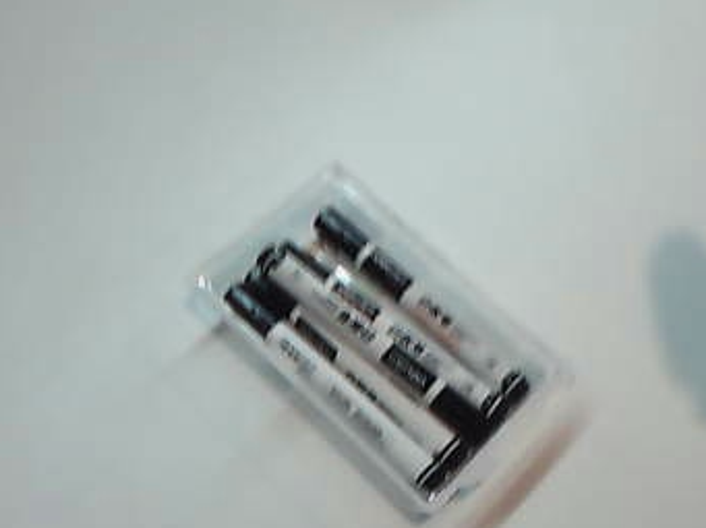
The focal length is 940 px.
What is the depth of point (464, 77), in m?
0.573
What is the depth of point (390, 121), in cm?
55.1
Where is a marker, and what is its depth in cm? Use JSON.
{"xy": [297, 357], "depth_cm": 46.1}
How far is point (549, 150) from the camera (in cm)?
55.7
